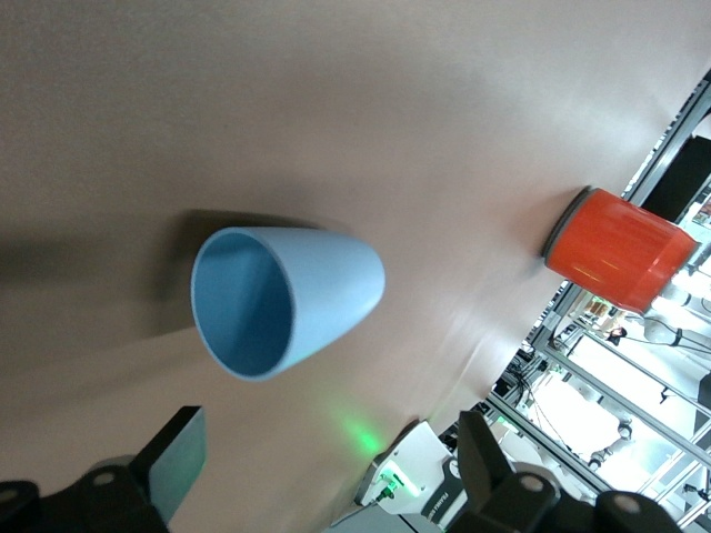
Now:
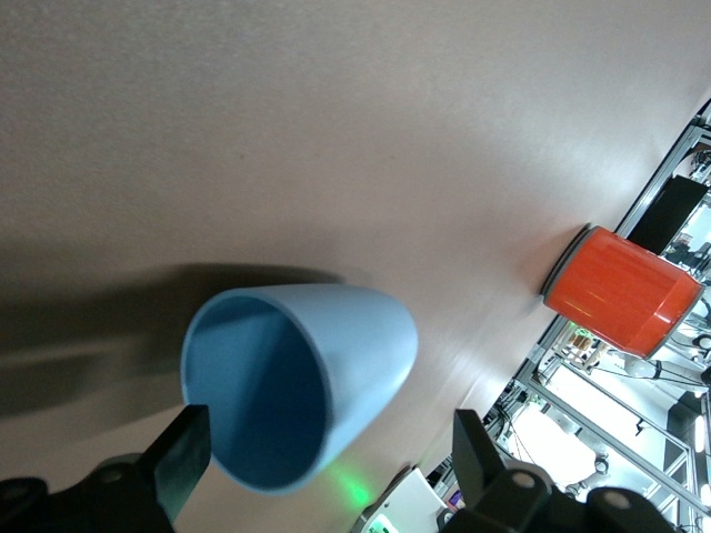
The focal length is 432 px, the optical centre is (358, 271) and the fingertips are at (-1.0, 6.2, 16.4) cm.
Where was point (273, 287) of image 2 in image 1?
[262, 228]
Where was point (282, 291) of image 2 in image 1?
[269, 232]
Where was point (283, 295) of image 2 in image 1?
[269, 236]
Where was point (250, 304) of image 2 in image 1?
[244, 240]
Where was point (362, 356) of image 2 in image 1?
[330, 293]
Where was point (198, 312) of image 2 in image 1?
[202, 245]
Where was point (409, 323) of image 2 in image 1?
[377, 268]
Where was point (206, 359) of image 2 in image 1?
[211, 285]
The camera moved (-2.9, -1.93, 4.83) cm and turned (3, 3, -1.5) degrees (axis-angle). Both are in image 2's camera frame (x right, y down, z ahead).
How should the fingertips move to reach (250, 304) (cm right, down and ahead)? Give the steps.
Match in image 1: (244, 240)
Lens distortion: small
Without the rotation = (244, 240) rotated by (-3, -3, 1.5) degrees = (220, 259)
Disparity in y = 259 − 304 = -45 px
Pixels from centre = 259 − 271 = -12 px
Depth = (focal length × move down − pixels from centre × move ahead) / disparity = (432 × (-1.93) − (-12) × 4.83) / (-45) = (-833.76 − (-57.96)) / (-45) = -775.8 / (-45) = 17.2 cm
Right of the camera = (x − centre x) × depth / focal length = (250 − 358) × 17.2 / 432 = -4.3 cm
Down from the camera = (y − centre y) × depth / focal length = (304 − 271) × 17.2 / 432 = 1.3 cm
From the fingertips = (right, down, depth) − fingertips = (-4.3, 1.3, 17.2) − (-1.0, 6.2, 16.4) = (-3.3, -4.9, 0.8) cm
If I closed now, would that point be between the fingertips? no
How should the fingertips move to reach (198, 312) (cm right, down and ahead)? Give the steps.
Match in image 1: (202, 245)
Lens distortion: small
Without the rotation = (202, 245) rotated by (-3, -3, 1.5) degrees = (177, 263)
Disparity in y = 263 − 312 = -49 px
Pixels from centre = 263 − 271 = -8 px
Depth = (focal length × move down − pixels from centre × move ahead) / disparity = (432 × (-1.93) − (-8) × 4.83) / (-49) = (-833.76 − (-38.64)) / (-49) = -795.12 / (-49) = 16.2 cm
Right of the camera = (x − centre x) × depth / focal length = (198 − 358) × 16.2 / 432 = -6.0 cm
Down from the camera = (y − centre y) × depth / focal length = (312 − 271) × 16.2 / 432 = 1.5 cm
From the fingertips = (right, down, depth) − fingertips = (-6.0, 1.5, 16.2) − (-1.0, 6.2, 16.4) = (-5.0, -4.7, -0.2) cm
If I closed now, would that point be between the fingertips? no
